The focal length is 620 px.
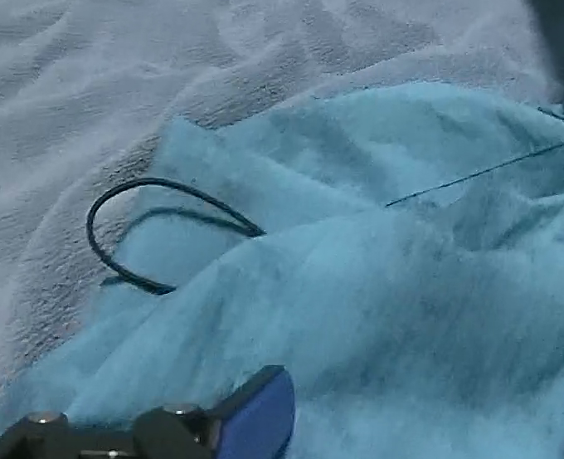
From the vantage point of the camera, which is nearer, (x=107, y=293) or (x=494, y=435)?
(x=494, y=435)

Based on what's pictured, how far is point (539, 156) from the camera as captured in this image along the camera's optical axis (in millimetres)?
240

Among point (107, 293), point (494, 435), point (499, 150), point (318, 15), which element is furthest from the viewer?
point (318, 15)

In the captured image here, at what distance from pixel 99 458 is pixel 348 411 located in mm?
96

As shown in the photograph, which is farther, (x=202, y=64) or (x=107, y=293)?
(x=202, y=64)

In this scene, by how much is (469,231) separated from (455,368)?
0.06 meters

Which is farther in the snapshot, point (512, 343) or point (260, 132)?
point (260, 132)

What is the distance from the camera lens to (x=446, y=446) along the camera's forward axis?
0.555 feet

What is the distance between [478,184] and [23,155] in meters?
0.22

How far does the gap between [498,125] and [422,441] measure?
0.472 feet

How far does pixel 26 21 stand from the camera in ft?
1.40

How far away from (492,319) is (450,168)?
0.09 m

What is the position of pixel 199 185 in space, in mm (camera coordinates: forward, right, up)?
(232, -31, 16)

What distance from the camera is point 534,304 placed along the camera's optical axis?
0.18m

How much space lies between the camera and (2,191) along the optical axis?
10.85 inches

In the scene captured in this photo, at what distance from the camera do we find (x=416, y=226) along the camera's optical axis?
0.19 meters

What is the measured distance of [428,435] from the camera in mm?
172

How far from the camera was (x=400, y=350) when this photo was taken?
0.18 metres

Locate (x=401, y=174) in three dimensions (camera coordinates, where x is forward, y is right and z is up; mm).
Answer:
(248, 48, 22)

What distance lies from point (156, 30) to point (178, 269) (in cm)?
21.6

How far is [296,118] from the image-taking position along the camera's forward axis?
27.0cm

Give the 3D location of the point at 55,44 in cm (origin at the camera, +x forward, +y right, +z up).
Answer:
(38.5, -15.8, 12.1)

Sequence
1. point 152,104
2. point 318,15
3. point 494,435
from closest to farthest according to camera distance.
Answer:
point 494,435
point 152,104
point 318,15
